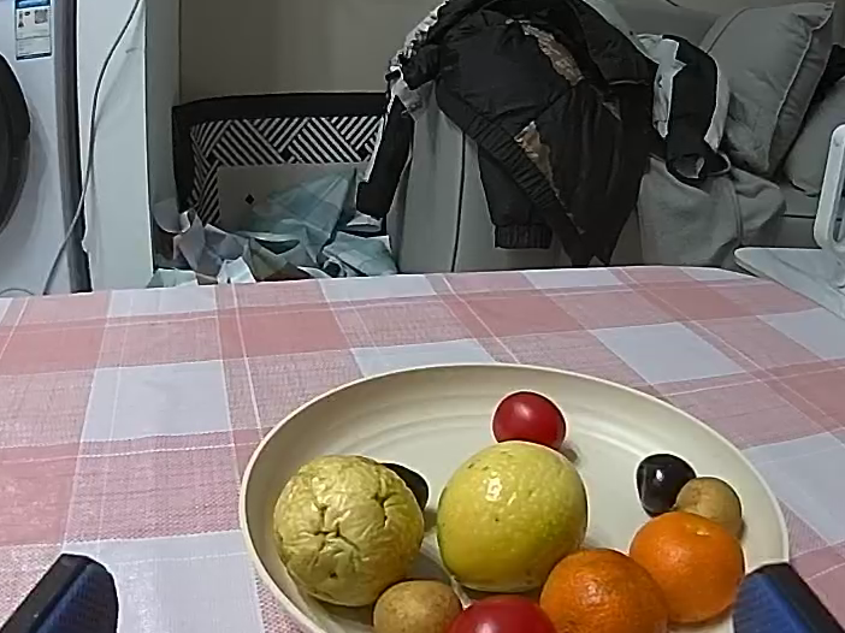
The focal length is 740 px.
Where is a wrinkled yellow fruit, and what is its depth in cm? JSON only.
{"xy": [348, 530], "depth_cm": 21.0}
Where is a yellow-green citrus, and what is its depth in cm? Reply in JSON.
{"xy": [510, 514], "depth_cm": 21.9}
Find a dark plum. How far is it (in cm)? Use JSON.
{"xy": [665, 481], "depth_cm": 27.5}
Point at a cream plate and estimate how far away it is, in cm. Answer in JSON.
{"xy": [443, 403], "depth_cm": 33.5}
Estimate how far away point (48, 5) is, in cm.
103.9
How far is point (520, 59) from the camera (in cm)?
107.6
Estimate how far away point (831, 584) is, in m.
0.247
